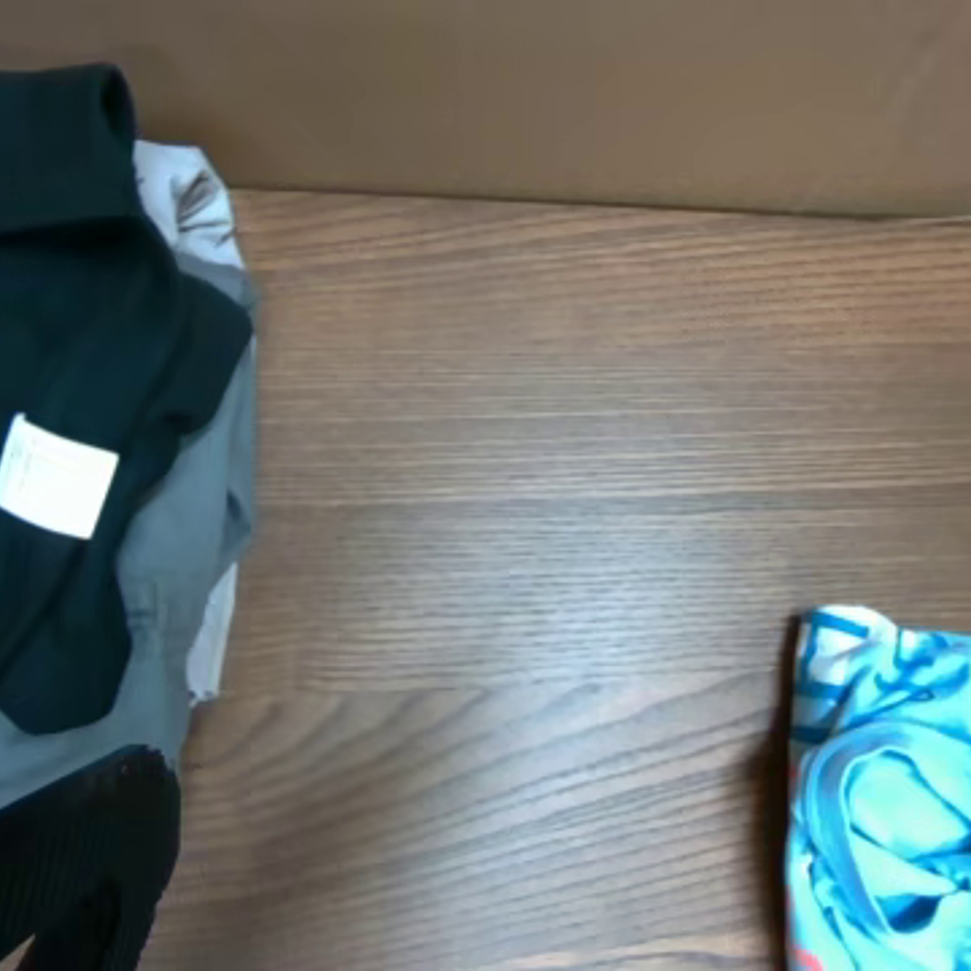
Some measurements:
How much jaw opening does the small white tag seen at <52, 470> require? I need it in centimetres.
3.1
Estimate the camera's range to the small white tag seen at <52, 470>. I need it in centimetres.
24.7
